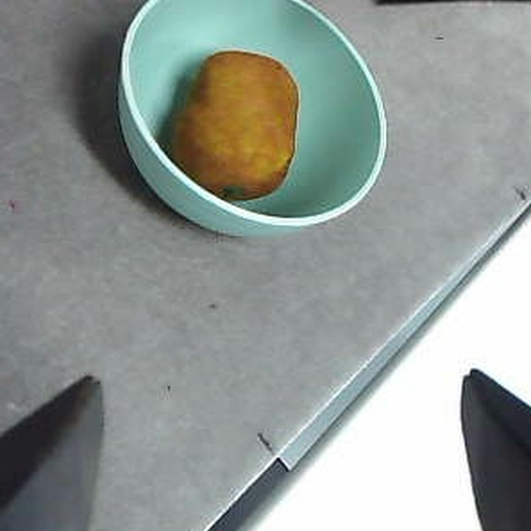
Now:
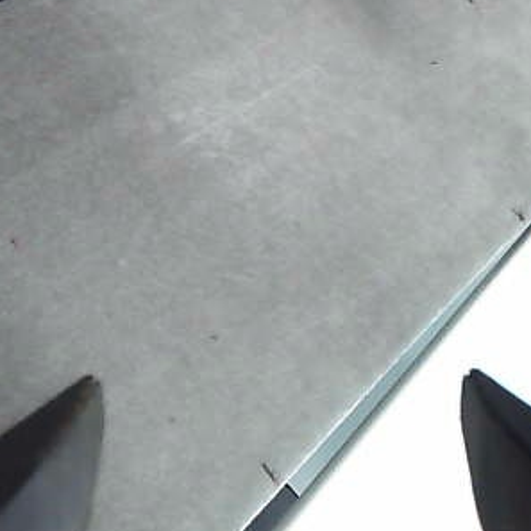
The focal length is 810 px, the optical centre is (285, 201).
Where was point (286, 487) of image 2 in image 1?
[278, 461]
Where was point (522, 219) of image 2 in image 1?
[524, 197]
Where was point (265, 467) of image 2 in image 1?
[261, 437]
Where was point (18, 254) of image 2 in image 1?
[17, 218]
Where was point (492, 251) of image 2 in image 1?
[493, 229]
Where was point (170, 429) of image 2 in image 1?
[167, 397]
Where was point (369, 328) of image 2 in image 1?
[367, 302]
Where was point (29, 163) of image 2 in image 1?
[29, 126]
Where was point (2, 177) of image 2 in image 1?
[2, 140]
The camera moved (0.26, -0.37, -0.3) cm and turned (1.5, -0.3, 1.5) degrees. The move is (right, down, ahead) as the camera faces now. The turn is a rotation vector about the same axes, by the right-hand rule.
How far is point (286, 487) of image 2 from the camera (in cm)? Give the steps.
In image 1: (278, 461)
Lens distortion: small
Without the rotation = (278, 461) rotated by (-1.5, 0.3, -1.5) degrees = (289, 485)
Disparity in x = 289 − 286 = 3 px, too small to triangulate
Depth ≈ 33.5 cm
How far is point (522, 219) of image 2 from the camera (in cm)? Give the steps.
In image 1: (524, 197)
Lens distortion: small
Without the rotation = (524, 197) rotated by (-1.5, 0.3, -1.5) degrees = (529, 212)
Disparity in x = 529 − 522 = 7 px, too small to triangulate
Depth ≈ 46.8 cm
